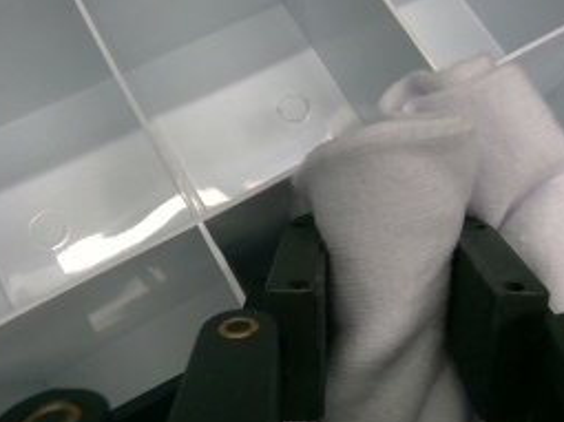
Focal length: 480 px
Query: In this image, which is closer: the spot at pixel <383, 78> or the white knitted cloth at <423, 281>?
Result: the white knitted cloth at <423, 281>
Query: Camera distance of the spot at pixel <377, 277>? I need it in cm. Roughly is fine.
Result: approximately 9 centimetres
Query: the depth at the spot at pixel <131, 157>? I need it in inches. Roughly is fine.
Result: approximately 10 inches
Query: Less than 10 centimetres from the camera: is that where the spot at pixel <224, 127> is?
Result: nope
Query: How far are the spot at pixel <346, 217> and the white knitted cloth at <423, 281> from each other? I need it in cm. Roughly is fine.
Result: approximately 2 centimetres
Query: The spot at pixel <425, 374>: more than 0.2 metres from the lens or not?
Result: nope
